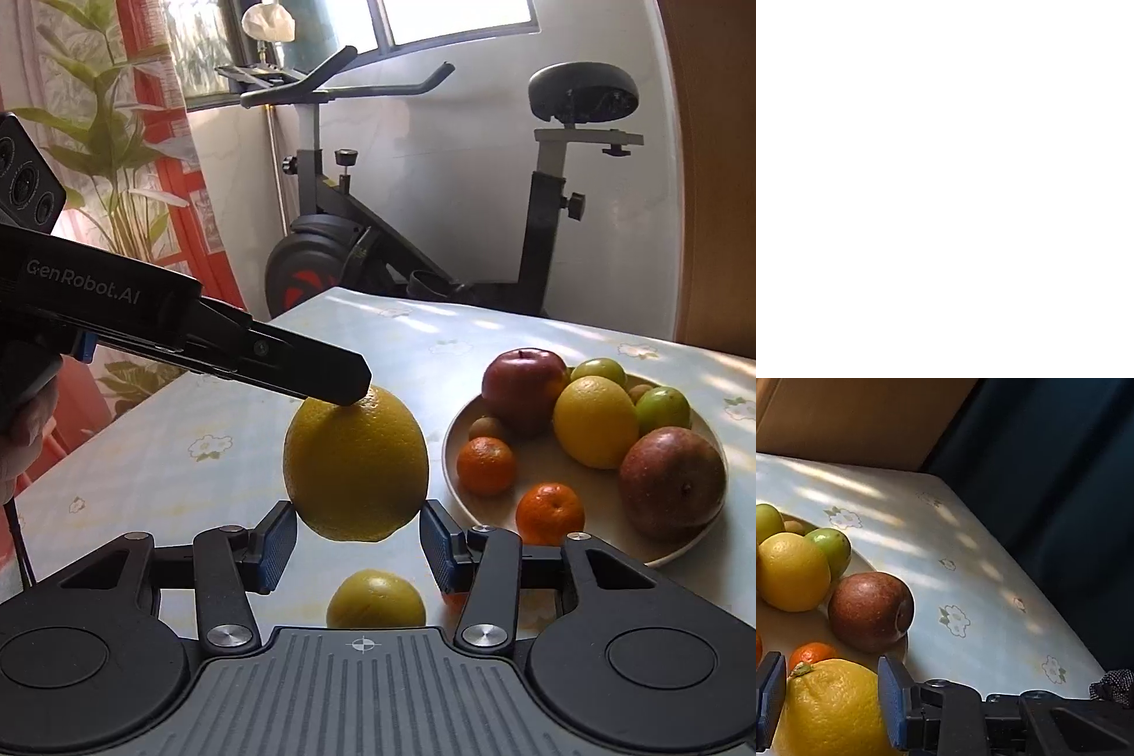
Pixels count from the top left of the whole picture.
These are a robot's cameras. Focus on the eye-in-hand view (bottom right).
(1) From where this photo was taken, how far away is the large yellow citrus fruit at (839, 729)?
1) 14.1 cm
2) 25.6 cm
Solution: 1)
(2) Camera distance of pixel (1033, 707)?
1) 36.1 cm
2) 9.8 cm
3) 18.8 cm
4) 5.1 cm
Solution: 2)
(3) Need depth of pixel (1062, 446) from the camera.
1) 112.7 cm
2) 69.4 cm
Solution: 2)
